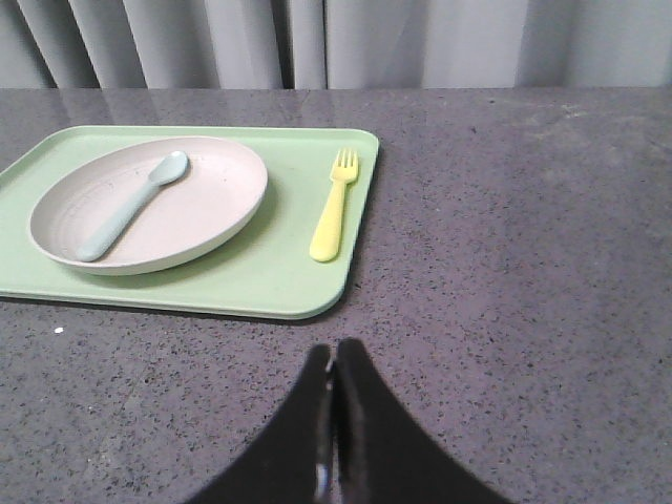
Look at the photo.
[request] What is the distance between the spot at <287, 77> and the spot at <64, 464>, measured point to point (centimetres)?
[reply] Approx. 53.6 centimetres.
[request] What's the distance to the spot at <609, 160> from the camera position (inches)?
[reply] Approx. 18.8 inches.
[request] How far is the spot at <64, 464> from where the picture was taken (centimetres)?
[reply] Approx. 28.5 centimetres.
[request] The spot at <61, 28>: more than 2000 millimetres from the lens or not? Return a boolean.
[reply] False
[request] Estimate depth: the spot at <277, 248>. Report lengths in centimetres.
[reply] Approx. 41.3 centimetres.
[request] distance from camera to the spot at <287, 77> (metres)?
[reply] Approx. 0.691 metres.
